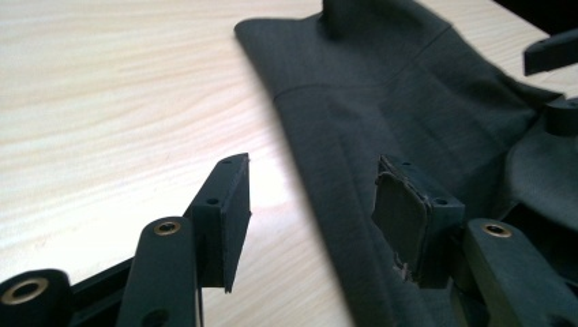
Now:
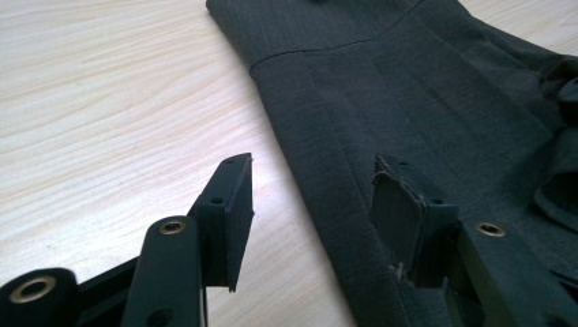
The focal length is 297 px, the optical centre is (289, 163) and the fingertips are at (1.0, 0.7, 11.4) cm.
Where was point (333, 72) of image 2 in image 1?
[346, 109]
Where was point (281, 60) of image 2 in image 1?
[302, 93]
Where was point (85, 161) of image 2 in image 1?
[121, 166]
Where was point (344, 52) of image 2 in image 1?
[356, 92]
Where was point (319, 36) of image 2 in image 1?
[336, 73]
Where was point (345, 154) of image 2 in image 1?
[354, 183]
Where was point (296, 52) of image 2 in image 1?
[315, 86]
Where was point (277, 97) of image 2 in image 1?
[297, 127]
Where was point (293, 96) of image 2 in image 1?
[312, 127]
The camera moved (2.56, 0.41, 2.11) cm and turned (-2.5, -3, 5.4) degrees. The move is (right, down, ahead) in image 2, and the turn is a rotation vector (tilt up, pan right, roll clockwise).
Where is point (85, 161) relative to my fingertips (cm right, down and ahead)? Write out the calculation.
Match in image 1: (121, 166)
Lens distortion: small
With the camera's turn undone = (121, 166) rotated by (2.5, 3, -5.4) degrees = (141, 168)
Parallax in x = 141 - 85 = 56 px
Pixels from centre = 141 - 289 = -148 px
Depth = (focal length * move right - pixels from centre * move ahead) / parallax = (297 * 2.56 - (-148) * 2.11) / 56 = (760.32 - (-312.28)) / 56 = 1072.6 / 56 = 19.2 cm
Right of the camera: about -13.4 cm
Down from the camera: about -0.2 cm
From the fingertips = (right, down, depth) - fingertips = (-13.4, -0.2, 19.2) - (1.0, 0.7, 11.4) = (-14.4, -0.9, 7.8) cm
Between the fingers? no
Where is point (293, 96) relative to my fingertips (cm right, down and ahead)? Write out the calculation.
Match in image 1: (312, 127)
Lens distortion: small
With the camera's turn undone = (312, 127) rotated by (2.5, 3, -5.4) degrees = (324, 111)
Parallax in x = 324 - 293 = 31 px
Pixels from centre = 324 - 289 = 35 px
Depth = (focal length * move right - pixels from centre * move ahead) / parallax = (297 * 2.56 - 35 * 2.11) / 31 = (760.32 - 73.85) / 31 = 686.47 / 31 = 22.1 cm
Right of the camera = (x - centre x) * depth / focal length = (293 - 289) * 22.1 / 297 = 0.3 cm
Down from the camera = (y - centre y) * depth / focal length = (96 - 163) * 22.1 / 297 = -5.0 cm
From the fingertips = (right, down, depth) - fingertips = (0.3, -5.0, 22.1) - (1.0, 0.7, 11.4) = (-0.7, -5.7, 10.7) cm
Between the fingers? no
